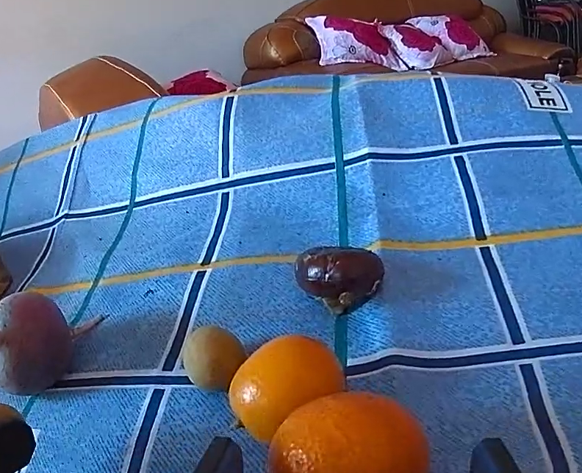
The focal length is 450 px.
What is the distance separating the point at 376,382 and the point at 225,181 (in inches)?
7.38

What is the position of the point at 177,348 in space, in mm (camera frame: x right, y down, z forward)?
(-54, 50, 202)

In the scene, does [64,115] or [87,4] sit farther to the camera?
[87,4]

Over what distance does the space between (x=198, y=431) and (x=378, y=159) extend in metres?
0.193

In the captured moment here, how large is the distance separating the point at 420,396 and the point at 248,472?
69 mm

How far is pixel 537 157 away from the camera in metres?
0.253

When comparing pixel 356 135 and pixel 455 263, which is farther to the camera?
pixel 356 135

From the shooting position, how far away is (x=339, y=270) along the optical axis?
187mm

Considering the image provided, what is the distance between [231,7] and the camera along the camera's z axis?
239.3 cm

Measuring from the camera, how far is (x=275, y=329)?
0.652 ft

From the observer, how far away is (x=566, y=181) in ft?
0.781

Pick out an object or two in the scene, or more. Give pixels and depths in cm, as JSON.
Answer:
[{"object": "large orange", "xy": [350, 467], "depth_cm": 9.7}, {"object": "purple round fruit", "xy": [26, 342], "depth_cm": 17.4}, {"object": "small yellow-green fruit", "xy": [214, 357], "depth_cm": 16.9}, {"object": "dark brown fruit", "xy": [340, 276], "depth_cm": 18.7}]

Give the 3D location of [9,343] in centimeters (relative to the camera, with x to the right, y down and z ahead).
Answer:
(-12.8, 4.0, 17.0)

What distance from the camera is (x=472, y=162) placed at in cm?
26.1

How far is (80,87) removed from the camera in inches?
48.21

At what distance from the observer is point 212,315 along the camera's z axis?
21.4cm

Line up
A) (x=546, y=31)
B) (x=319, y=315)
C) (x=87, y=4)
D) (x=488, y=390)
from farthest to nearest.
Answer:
(x=546, y=31) > (x=87, y=4) > (x=319, y=315) > (x=488, y=390)

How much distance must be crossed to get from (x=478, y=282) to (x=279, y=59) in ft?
7.621
